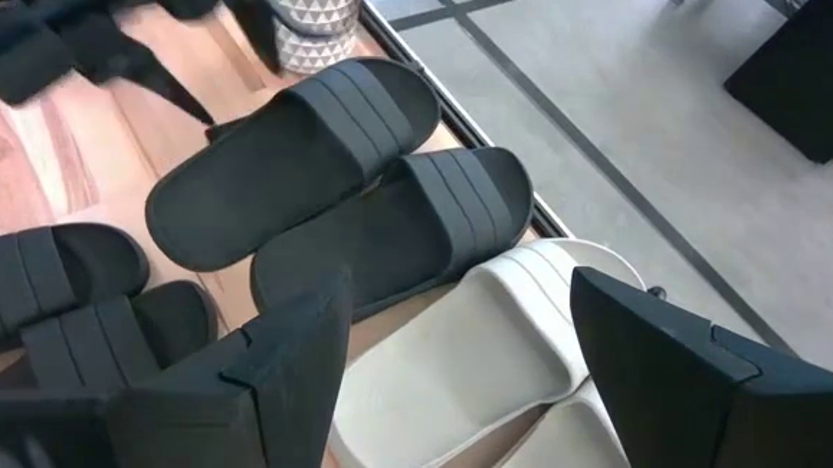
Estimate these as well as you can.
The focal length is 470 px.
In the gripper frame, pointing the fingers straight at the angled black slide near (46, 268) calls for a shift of 32.8cm to the left and 12.8cm down.
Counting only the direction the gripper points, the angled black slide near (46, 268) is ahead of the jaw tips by 25.2cm.
